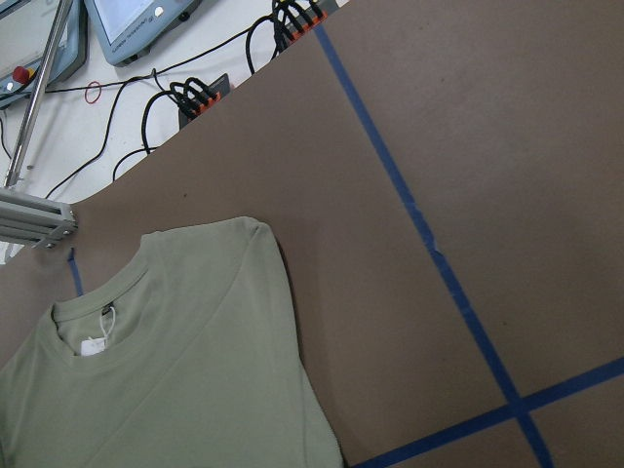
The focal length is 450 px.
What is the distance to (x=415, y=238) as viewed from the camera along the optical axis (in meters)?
0.388

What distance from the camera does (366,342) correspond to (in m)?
0.390

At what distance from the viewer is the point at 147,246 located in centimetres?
51.7

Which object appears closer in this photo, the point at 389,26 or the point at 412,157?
the point at 412,157

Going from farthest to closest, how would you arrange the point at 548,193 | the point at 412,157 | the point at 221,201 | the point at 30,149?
the point at 30,149, the point at 221,201, the point at 412,157, the point at 548,193

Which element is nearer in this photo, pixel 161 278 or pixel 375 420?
pixel 375 420

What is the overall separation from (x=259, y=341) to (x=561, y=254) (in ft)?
0.887

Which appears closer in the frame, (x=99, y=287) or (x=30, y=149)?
(x=99, y=287)

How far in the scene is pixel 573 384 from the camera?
320mm

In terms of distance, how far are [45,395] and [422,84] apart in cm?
55.7

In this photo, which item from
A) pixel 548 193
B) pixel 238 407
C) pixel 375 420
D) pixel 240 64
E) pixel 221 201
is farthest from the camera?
pixel 240 64

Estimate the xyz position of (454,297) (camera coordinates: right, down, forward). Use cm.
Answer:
(11.5, 5.3, 36.6)

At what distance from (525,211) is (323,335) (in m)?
0.200

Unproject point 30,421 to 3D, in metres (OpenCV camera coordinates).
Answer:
(-0.346, 0.232, 0.549)

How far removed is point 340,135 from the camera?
43.8 centimetres

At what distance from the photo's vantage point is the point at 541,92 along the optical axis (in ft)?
1.200

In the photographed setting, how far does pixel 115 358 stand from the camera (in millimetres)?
508

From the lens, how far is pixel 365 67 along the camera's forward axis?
0.440m

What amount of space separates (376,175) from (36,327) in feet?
1.557

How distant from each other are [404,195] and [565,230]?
0.424 feet

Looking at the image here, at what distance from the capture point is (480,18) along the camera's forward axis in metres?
0.399

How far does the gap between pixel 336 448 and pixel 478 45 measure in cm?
36.9

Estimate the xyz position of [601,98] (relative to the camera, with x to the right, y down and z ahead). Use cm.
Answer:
(22.2, -10.3, 34.6)
